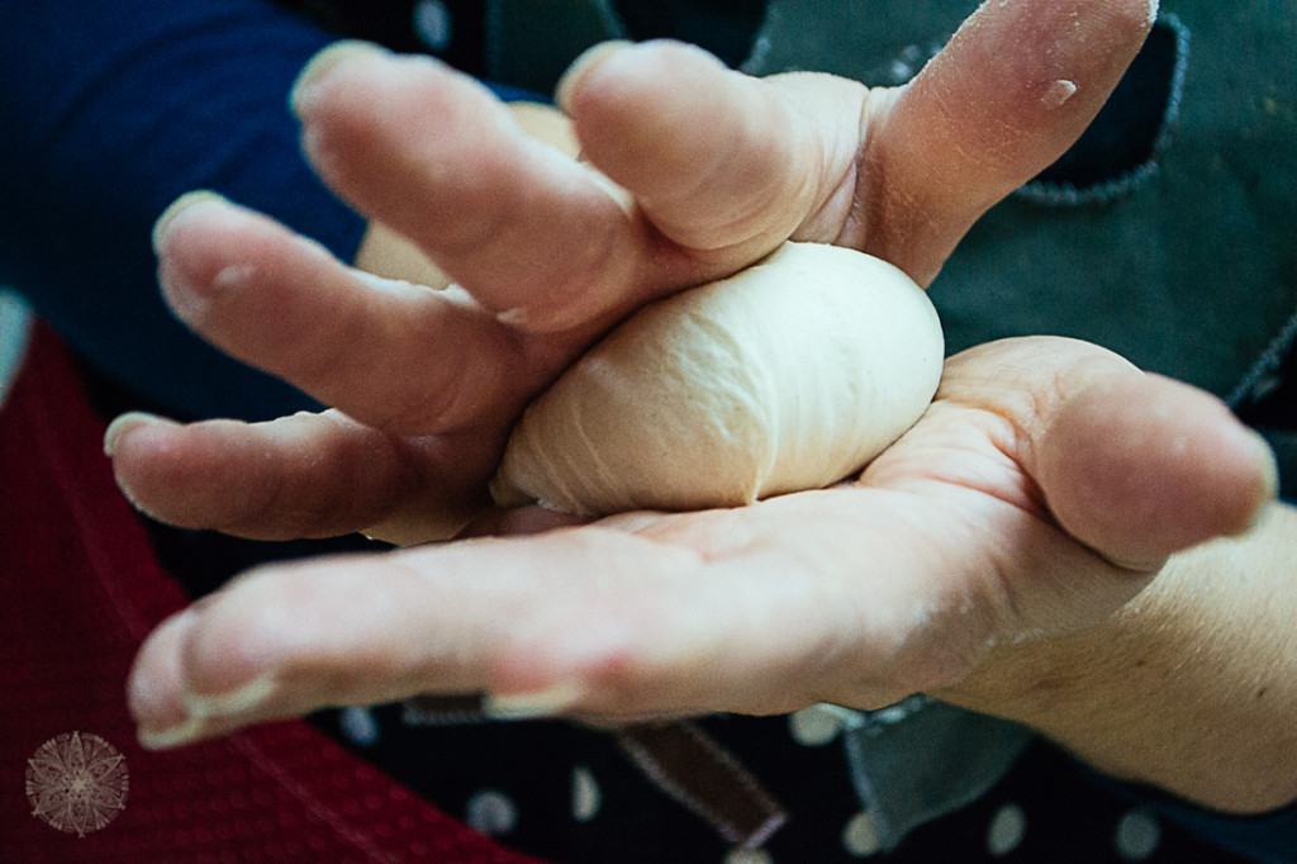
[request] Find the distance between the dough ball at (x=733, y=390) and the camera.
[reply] 188 mm.
